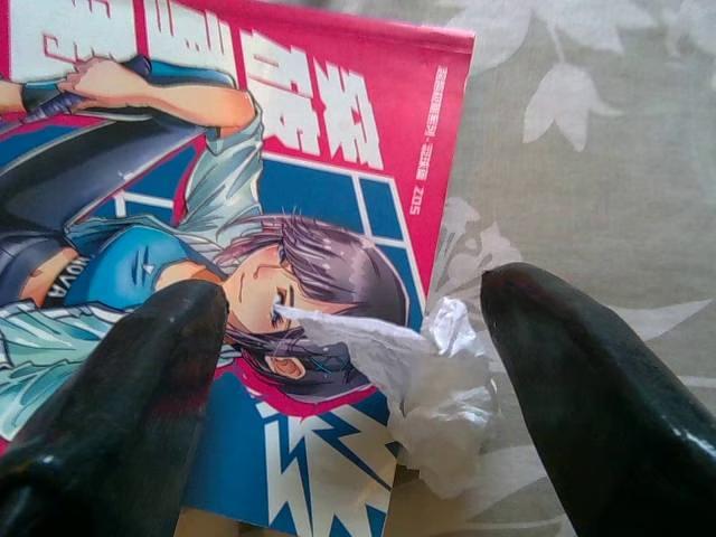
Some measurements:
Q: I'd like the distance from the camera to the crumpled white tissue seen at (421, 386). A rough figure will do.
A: It's about 0.11 m away.
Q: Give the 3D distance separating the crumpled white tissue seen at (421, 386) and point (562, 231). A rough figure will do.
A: Estimated: 0.08 m.
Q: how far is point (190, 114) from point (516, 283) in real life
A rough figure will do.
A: Approximately 0.11 m.
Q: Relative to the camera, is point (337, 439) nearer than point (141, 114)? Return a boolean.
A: True
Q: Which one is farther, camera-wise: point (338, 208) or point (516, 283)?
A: Point (338, 208), by depth.
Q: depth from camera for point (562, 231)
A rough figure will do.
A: About 0.15 m.
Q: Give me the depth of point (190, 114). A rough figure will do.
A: That's 0.14 m.
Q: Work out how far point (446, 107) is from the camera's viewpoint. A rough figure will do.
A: Approximately 0.14 m.
